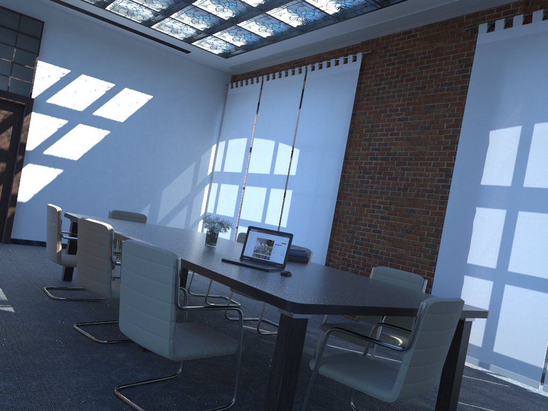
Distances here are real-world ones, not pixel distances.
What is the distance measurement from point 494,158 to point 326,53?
3.65 metres

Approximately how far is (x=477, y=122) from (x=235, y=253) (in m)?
3.17

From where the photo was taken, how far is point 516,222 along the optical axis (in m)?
4.82

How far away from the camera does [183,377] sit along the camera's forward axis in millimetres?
3246

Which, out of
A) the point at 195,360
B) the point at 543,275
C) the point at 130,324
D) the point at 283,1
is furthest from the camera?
the point at 283,1

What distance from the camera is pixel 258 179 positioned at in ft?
28.2

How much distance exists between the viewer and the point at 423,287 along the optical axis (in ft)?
13.0

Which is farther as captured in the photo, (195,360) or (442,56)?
(442,56)

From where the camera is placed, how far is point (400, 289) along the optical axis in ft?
12.1

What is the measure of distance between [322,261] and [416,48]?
3.17 m

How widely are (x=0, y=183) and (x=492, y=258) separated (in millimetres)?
7413

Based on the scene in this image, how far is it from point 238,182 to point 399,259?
4.03m

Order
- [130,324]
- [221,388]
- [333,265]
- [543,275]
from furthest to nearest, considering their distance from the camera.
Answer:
[333,265] > [543,275] > [221,388] > [130,324]

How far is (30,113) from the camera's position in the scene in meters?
7.80

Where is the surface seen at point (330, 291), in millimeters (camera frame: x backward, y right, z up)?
(-2833, 337, -400)

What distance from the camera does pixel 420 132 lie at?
6.00m

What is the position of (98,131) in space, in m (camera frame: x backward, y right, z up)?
(-8.56, -3.16, 1.67)

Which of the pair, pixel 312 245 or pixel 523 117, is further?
pixel 312 245

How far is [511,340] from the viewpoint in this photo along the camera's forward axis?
4.71m

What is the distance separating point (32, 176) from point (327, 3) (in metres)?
5.52

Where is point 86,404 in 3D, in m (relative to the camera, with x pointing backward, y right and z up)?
(-2.60, -1.02, -0.99)

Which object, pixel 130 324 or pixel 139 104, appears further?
pixel 139 104

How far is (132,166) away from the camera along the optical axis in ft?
29.5
